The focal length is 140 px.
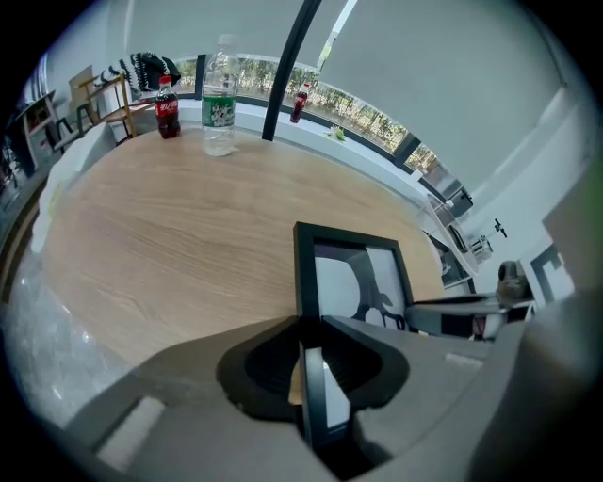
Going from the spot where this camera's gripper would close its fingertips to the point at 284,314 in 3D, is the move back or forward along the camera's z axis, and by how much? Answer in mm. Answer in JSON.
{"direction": "forward", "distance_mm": 35}

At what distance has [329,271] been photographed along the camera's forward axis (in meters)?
0.126

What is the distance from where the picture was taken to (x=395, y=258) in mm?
155

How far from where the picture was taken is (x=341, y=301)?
120 millimetres

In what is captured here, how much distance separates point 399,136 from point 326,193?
46.11 inches

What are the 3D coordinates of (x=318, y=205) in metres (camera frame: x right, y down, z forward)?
(0.024, -0.072, 0.251)

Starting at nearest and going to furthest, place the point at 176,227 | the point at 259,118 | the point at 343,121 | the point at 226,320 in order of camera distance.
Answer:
the point at 226,320 → the point at 176,227 → the point at 259,118 → the point at 343,121

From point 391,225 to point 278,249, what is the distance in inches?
10.86

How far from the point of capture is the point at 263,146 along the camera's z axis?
306 mm

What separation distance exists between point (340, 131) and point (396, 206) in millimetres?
741

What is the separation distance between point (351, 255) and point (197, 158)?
33.0 cm

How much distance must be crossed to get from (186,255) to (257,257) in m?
0.086

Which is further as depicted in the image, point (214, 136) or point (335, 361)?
point (214, 136)

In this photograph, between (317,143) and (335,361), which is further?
(317,143)

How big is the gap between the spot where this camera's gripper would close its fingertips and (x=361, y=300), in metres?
0.047

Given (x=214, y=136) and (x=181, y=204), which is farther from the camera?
(x=214, y=136)

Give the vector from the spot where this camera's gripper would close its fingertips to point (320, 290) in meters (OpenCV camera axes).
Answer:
(0.005, -0.015, 0.008)

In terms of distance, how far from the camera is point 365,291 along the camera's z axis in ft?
0.425

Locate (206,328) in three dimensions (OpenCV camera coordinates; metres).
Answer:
(-0.097, 0.081, 0.111)

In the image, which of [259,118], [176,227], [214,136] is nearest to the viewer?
[176,227]

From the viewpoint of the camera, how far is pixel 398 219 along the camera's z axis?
13.21 inches

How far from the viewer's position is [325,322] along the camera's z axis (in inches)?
3.72

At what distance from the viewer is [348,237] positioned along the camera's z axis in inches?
5.53

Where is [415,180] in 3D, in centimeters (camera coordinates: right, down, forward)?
(88.5, -53.0, 92.7)

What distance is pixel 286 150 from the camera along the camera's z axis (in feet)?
1.076

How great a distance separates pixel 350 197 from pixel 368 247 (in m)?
0.195

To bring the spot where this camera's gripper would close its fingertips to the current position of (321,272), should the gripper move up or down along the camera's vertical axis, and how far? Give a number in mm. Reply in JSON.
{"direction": "up", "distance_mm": 29}
